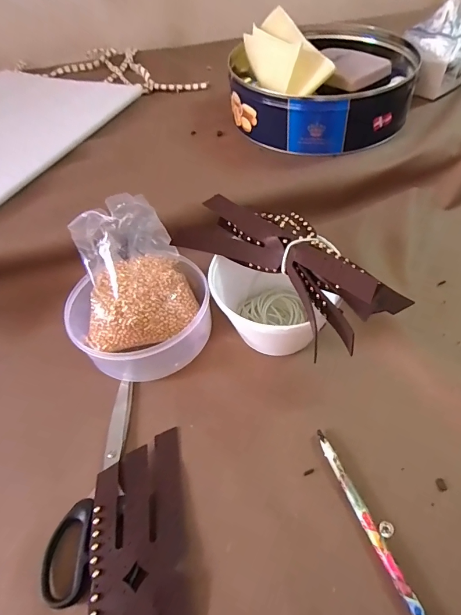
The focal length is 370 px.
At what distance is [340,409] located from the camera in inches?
13.33

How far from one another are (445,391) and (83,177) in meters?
0.49

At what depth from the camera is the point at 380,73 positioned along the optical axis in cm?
46.7

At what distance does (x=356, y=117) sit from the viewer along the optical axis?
45.4cm

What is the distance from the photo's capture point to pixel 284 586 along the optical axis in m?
0.27

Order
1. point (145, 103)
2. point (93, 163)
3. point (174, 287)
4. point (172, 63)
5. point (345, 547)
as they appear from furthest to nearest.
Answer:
point (172, 63)
point (145, 103)
point (93, 163)
point (174, 287)
point (345, 547)

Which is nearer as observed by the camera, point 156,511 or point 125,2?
point 156,511

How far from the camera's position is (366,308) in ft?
0.91

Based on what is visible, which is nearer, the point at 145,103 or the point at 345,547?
the point at 345,547

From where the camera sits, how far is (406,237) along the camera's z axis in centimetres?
46.0

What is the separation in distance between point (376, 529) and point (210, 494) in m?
0.14

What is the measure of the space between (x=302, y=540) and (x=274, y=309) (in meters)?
0.21

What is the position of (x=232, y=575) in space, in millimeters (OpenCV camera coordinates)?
(2, 202, 272)

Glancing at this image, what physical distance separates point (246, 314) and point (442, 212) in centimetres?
31.2

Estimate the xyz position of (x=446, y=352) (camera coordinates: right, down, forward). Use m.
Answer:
(0.218, 0.046, 0.356)

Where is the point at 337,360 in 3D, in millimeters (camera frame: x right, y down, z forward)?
(109, 54, 363)

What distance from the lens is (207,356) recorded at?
386mm

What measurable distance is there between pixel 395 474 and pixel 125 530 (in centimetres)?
22.5

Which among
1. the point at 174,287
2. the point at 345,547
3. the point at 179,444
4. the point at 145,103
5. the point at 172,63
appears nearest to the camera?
the point at 345,547

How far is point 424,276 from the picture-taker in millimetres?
425

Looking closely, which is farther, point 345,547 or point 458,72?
point 458,72

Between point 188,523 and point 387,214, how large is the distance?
424mm

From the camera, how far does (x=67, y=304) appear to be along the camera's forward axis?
1.261 ft
